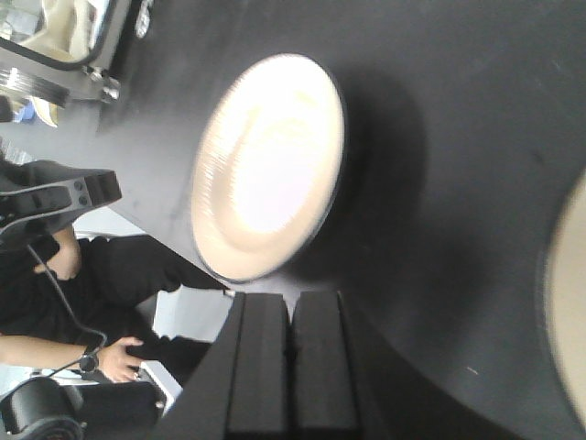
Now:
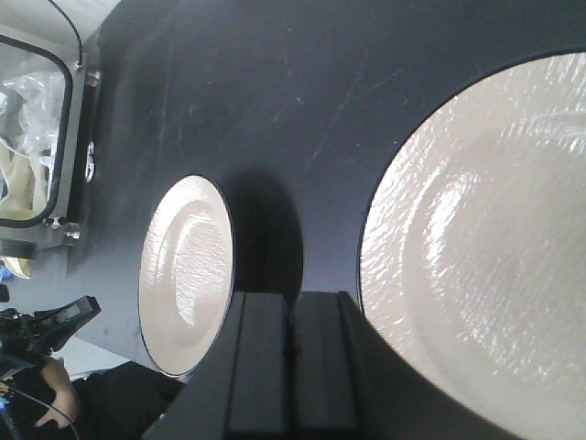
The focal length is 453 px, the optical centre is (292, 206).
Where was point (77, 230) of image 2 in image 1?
[116, 88]
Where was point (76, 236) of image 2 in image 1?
[114, 94]
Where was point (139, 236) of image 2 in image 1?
[194, 114]
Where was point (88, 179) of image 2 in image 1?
[140, 34]
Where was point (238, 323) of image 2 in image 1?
on the gripper
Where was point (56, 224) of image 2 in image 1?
[97, 75]
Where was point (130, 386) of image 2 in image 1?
[134, 262]
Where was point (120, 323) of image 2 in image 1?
[153, 201]
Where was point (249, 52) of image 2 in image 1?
out of view
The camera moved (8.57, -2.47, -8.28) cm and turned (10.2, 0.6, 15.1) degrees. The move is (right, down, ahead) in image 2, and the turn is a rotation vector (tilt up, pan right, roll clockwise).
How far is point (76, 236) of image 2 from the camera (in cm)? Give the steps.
Same point in image 1: (114, 94)
Lens distortion: small
Without the rotation = (114, 94) rotated by (-10.2, -0.6, -15.1) degrees = (100, 225)
Disparity in x = 100 - 76 = 24 px
Pixels from centre = 100 - 292 = -192 px
Depth = (focal length * move right - pixels from centre * move ahead) / disparity = (453 * 8.57 - (-192) * (-8.28)) / 24 = (3882.21 - 1589.76) / 24 = 2292.45 / 24 = 95.5 cm
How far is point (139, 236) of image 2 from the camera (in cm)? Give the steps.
Same point in image 1: (194, 114)
Lens distortion: small
Without the rotation = (194, 114) rotated by (-10.2, -0.6, -15.1) degrees = (181, 224)
Disparity in x = 181 - 139 = 42 px
Pixels from centre = 181 - 292 = -111 px
Depth = (focal length * move right - pixels from centre * move ahead) / disparity = (453 * 8.57 - (-111) * (-8.28)) / 42 = (3882.21 - 919.08) / 42 = 2963.13 / 42 = 70.6 cm
